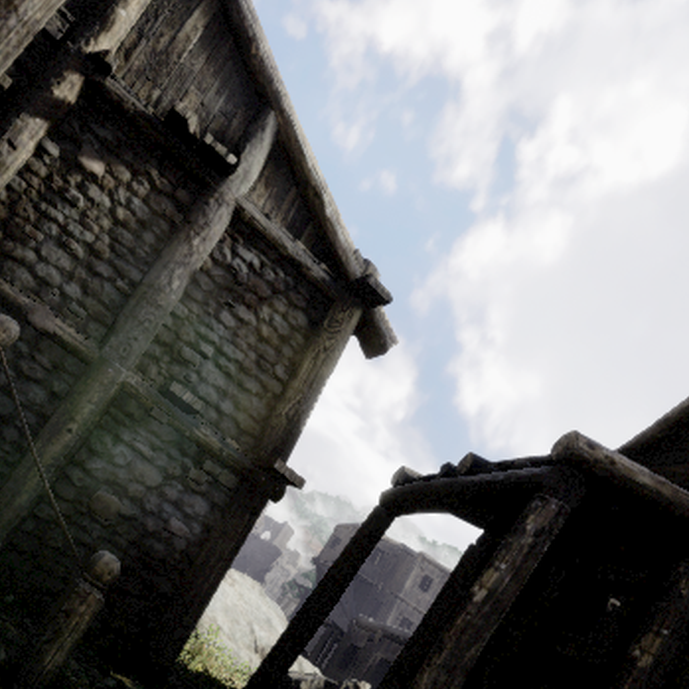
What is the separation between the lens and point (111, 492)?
278 inches

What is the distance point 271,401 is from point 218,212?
261cm

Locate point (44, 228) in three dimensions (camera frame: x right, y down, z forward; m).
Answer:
(-3.59, -1.39, 7.16)

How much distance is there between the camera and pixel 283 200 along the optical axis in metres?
9.14

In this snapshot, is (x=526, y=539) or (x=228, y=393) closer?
(x=526, y=539)

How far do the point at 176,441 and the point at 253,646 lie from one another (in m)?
10.1

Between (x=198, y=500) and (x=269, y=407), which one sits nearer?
(x=198, y=500)

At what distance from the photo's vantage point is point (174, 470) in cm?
755

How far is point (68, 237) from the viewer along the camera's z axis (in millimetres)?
7243

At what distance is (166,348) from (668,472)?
7.47m

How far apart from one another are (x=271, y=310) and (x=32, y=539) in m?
4.26

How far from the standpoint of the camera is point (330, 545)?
40871 mm

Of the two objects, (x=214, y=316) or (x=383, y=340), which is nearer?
(x=214, y=316)

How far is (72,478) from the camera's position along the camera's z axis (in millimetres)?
6825

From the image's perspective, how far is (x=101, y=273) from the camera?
7.45 metres

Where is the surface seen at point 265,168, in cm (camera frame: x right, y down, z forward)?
(-119, -243, 905)

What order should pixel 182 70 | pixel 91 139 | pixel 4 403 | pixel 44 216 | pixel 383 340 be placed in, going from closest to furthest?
pixel 4 403 → pixel 44 216 → pixel 91 139 → pixel 182 70 → pixel 383 340

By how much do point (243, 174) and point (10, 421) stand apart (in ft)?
14.6

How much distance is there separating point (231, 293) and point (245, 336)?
1.99ft

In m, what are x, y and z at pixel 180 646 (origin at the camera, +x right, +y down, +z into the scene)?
(-2.05, 3.75, 7.30)

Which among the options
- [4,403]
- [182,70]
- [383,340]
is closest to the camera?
[4,403]

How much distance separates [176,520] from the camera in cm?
741

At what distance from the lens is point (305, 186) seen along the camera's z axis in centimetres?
925
